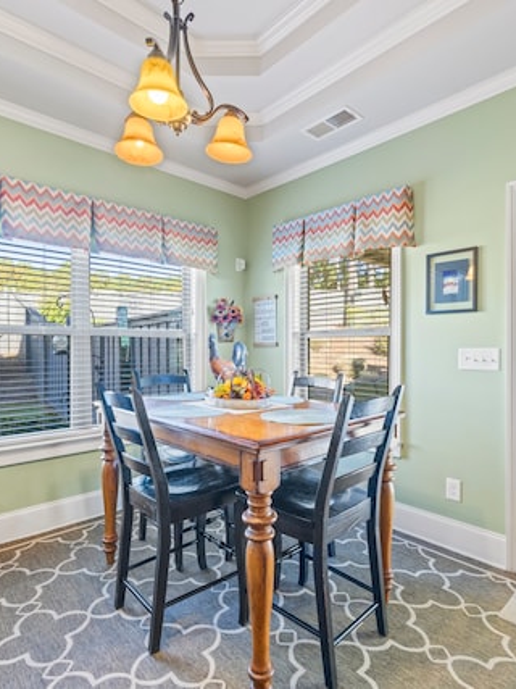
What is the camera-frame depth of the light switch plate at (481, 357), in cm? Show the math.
Opposite edges: (457, 359), (500, 359)
True size parallel to the image plane: about 24.7 cm
Size in the image = 500 - 457 = 43 px
Focal length: about 430 px
Distance = focal length * true size / size in the image = 430 * 24.7 / 43 = 247.0 cm
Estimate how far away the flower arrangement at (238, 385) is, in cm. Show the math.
Opposite edges: (212, 391), (270, 391)
True size parallel to the image plane: about 29.9 cm
Size in the image = 270 - 212 = 58 px
Distance = focal length * true size / size in the image = 430 * 29.9 / 58 = 221.7 cm
